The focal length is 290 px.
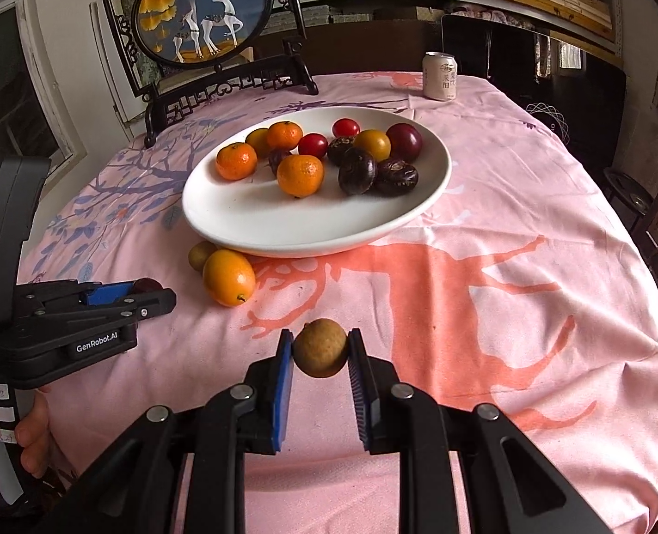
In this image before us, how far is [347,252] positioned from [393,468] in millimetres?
147

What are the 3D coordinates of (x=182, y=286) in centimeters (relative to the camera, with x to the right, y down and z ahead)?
(-11.8, 1.6, 20.7)

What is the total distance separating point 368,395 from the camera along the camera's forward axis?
7.5 cm

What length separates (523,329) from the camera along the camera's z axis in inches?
5.68

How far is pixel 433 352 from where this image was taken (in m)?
0.149

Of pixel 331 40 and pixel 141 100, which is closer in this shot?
pixel 331 40

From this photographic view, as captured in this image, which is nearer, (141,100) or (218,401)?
(218,401)

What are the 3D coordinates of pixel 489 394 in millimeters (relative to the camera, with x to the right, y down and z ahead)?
(88, 69, 126)

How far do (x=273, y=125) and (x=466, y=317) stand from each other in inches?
10.10

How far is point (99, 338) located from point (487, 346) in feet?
0.682

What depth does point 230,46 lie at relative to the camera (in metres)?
0.441

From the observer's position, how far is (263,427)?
0.066 metres

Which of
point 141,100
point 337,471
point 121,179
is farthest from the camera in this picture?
point 141,100

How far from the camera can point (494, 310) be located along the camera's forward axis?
0.157 m

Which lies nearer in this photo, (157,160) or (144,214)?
(144,214)

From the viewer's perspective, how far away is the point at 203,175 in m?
0.273

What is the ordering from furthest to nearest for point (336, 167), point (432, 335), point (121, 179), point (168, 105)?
point (168, 105)
point (121, 179)
point (336, 167)
point (432, 335)

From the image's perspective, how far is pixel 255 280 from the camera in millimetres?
184

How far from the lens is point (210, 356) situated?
6.51 inches

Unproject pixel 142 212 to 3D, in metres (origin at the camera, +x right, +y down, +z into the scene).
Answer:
(-0.229, -0.067, 0.290)

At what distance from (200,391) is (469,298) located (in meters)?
0.177

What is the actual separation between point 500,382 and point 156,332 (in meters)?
0.230

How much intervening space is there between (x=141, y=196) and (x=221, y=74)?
0.355 meters
